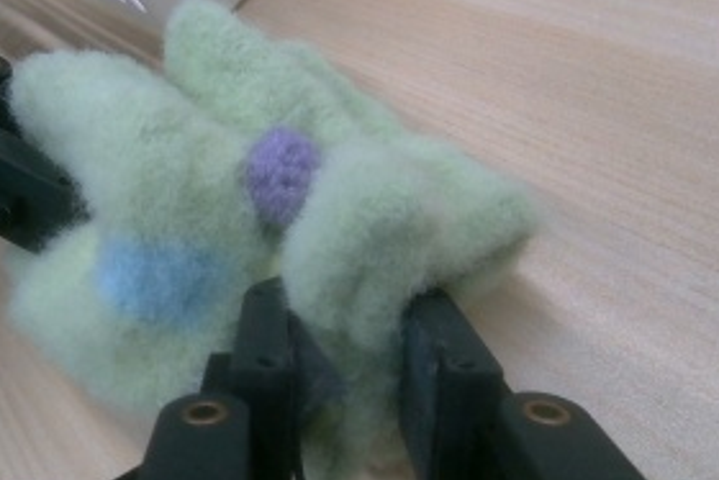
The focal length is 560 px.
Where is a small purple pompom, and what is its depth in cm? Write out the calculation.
Location: (283, 155)
Edge pixels: (262, 218), (293, 131)
Span in pixels = √((293 − 262)² + (218 − 131)²) = 92 px
Actual span ≈ 1.8 cm
Depth = focal length × actual span ÷ span in pixels = 560 × 1.8 ÷ 92 = 11.0 cm
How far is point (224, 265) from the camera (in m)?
0.116
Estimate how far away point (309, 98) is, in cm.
10.5
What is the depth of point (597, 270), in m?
0.113
